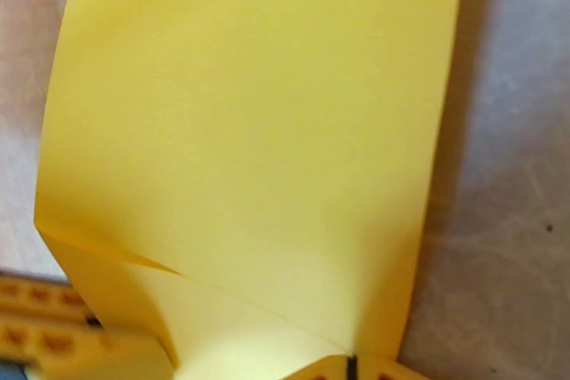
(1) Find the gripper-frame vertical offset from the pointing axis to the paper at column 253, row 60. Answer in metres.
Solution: 0.05 m up
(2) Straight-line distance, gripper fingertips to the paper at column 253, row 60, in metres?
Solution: 0.06 m
